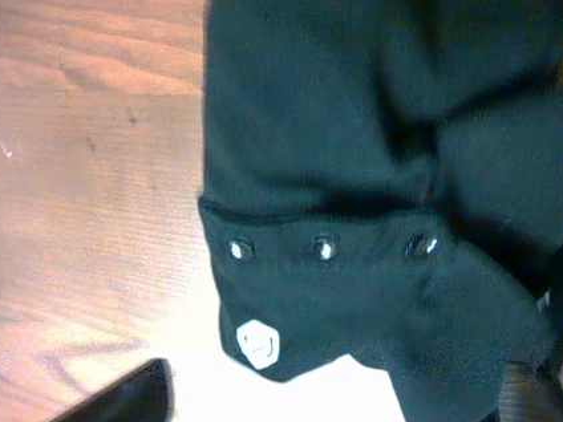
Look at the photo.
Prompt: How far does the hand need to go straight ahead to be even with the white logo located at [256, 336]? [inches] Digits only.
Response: 4.0

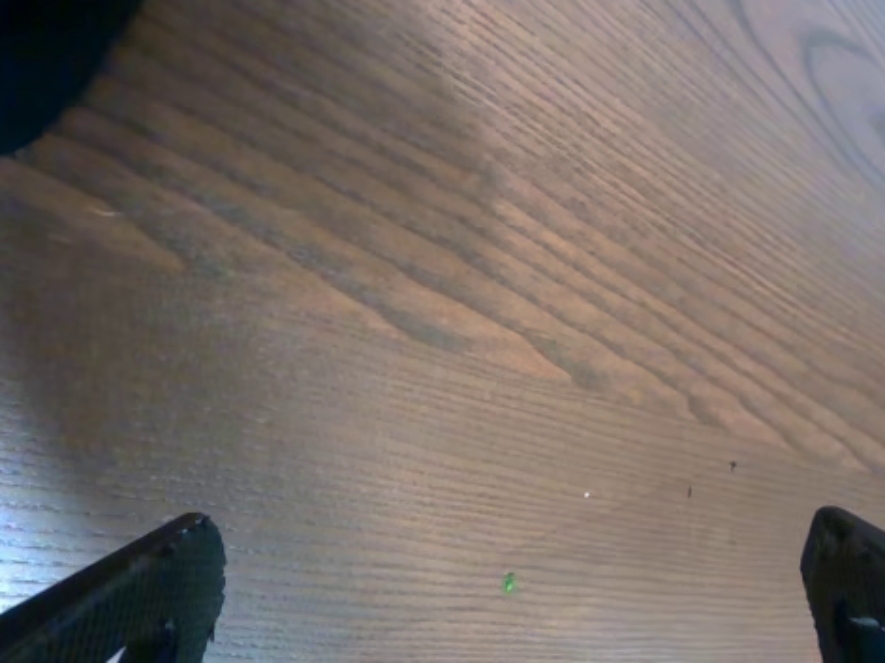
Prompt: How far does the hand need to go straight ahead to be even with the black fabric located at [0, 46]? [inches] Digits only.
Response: 3.4

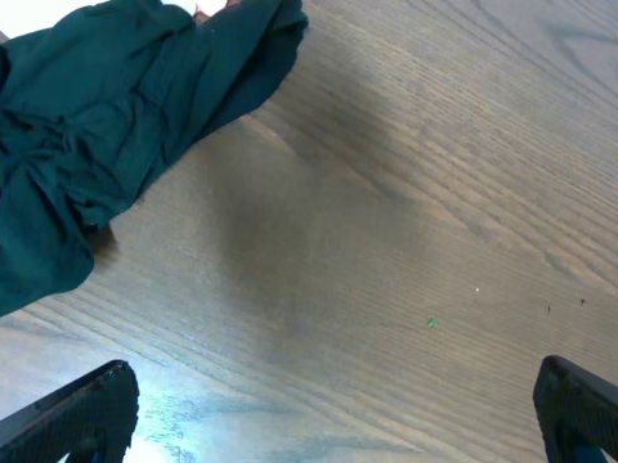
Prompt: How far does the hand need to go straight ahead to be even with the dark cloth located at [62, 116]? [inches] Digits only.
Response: 7.3

